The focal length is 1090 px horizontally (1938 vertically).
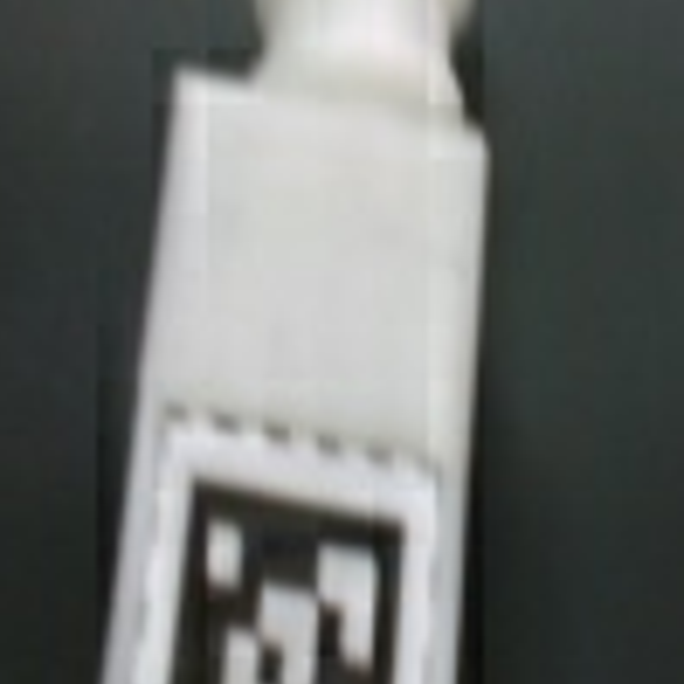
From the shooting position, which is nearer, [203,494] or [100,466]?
[203,494]

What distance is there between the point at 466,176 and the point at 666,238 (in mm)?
40

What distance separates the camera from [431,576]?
99 mm

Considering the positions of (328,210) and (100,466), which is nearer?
(328,210)

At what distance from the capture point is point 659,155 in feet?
0.440

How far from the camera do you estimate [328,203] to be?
105mm

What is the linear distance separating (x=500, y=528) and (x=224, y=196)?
0.139 ft

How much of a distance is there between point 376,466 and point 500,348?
0.118 ft

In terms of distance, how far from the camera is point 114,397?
0.136 metres

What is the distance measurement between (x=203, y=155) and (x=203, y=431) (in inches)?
0.60

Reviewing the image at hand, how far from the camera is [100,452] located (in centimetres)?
13.6

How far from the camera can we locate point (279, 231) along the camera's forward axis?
0.345ft

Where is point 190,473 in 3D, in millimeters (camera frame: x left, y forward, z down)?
(14, 102, 7)

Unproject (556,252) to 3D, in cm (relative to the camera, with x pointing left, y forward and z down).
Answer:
(-2.7, 13.4, -0.6)

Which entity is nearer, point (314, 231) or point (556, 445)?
point (314, 231)

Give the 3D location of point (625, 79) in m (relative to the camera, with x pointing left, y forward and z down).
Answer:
(-0.036, 0.136, -0.019)

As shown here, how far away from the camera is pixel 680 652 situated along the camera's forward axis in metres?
0.124

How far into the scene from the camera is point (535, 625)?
0.414 ft

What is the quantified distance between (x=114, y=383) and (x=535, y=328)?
51 mm

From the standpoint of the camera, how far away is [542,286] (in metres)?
0.133
